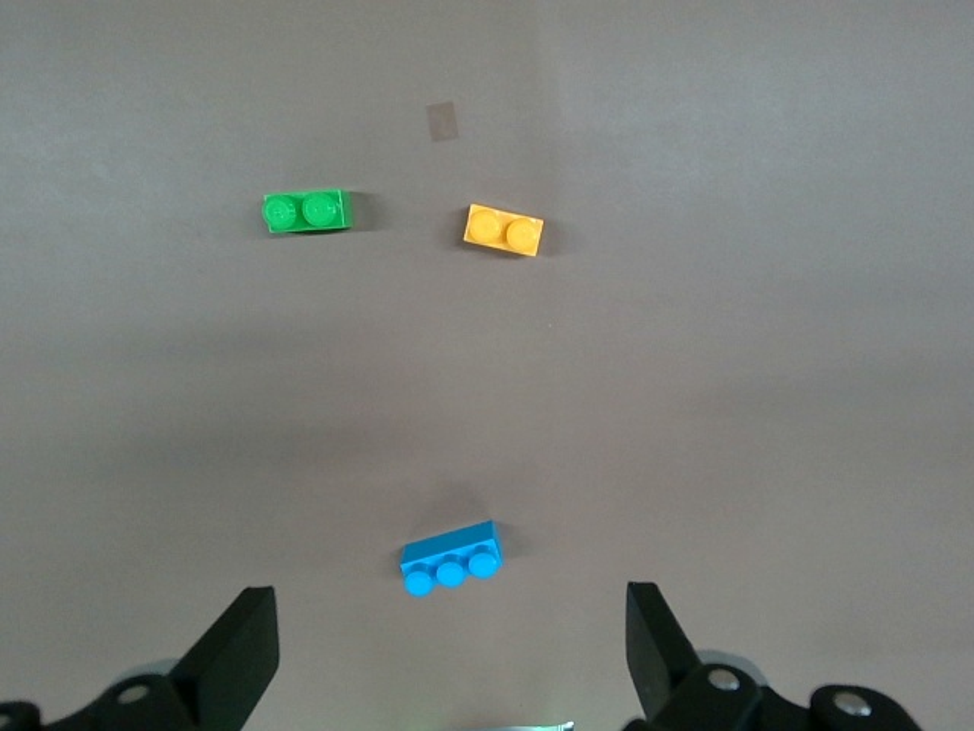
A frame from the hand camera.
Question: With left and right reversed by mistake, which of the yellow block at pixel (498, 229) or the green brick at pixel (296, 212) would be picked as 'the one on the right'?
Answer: the green brick

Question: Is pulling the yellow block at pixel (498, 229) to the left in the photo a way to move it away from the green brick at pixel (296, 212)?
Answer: no

